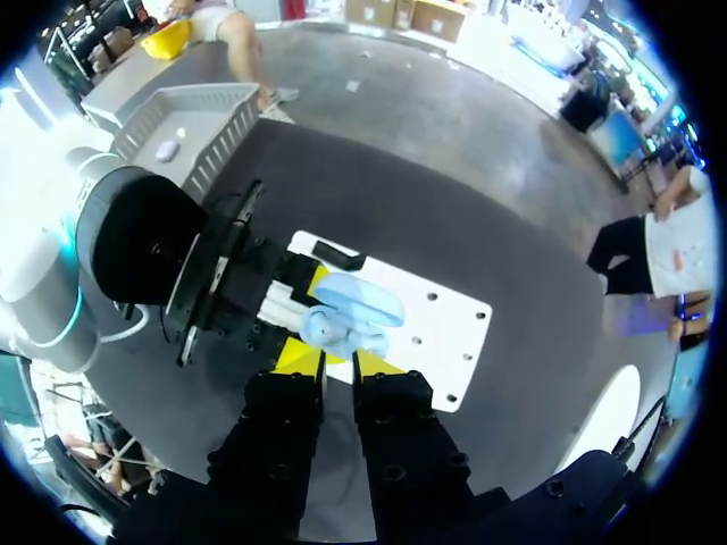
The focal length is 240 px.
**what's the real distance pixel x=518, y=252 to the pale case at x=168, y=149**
Approximately 0.663m.

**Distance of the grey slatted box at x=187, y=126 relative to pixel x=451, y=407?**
Approximately 0.697m.

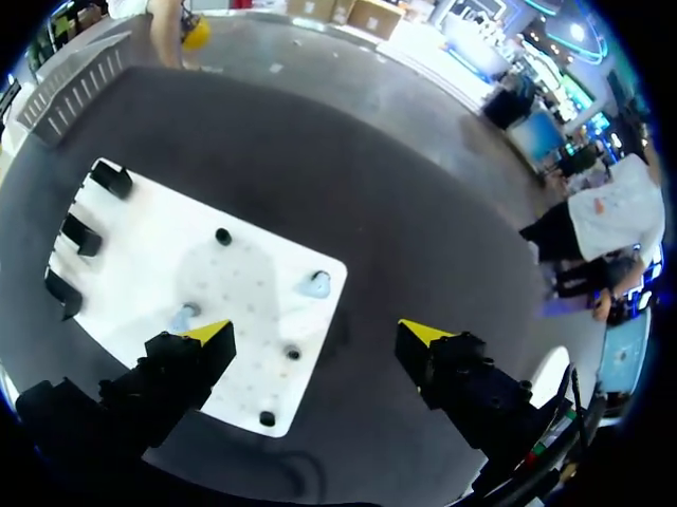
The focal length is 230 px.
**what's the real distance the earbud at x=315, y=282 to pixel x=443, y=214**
Approximately 0.169m.

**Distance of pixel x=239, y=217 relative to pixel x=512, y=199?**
Approximately 0.480m.

